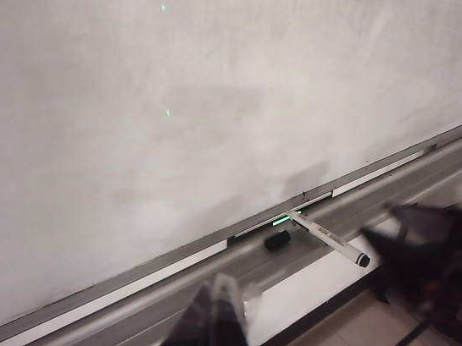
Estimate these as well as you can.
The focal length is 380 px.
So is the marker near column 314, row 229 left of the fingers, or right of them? That's right.
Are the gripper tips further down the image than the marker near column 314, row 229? Yes.
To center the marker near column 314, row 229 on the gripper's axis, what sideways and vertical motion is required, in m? Move the gripper 0.092 m to the right and 0.256 m down.
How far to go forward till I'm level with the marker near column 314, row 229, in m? Roughly 0.314 m.
